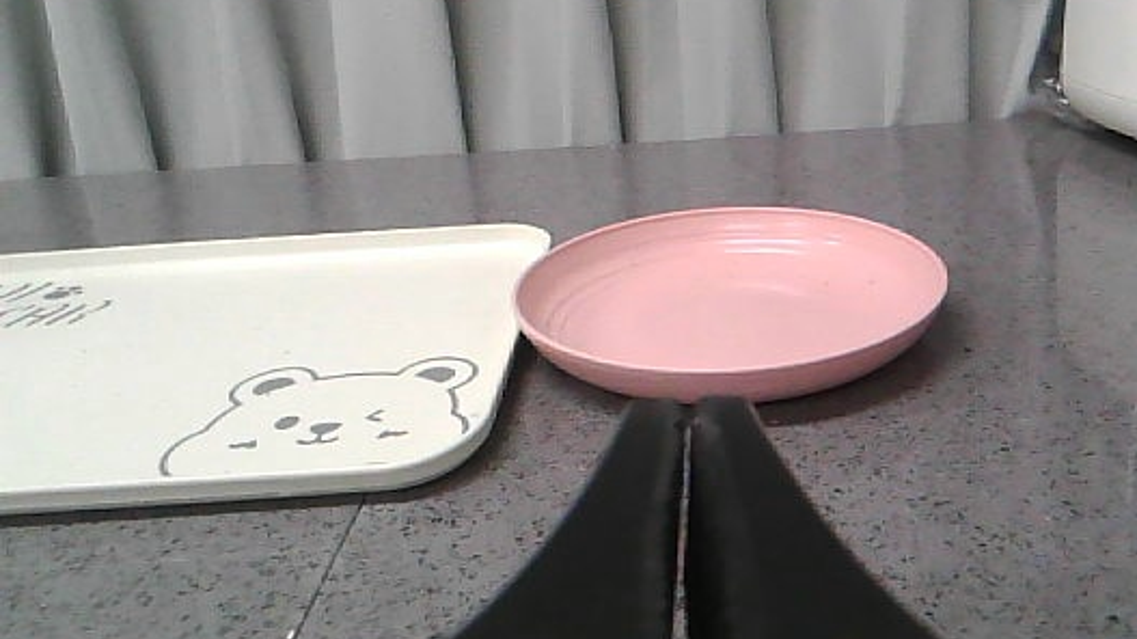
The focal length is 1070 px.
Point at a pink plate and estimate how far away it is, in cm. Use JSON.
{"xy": [756, 303], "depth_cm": 50.8}
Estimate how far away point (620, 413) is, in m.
0.42
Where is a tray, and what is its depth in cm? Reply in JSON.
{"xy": [255, 368], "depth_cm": 47.9}
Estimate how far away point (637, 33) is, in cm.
86.0
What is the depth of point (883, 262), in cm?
51.9
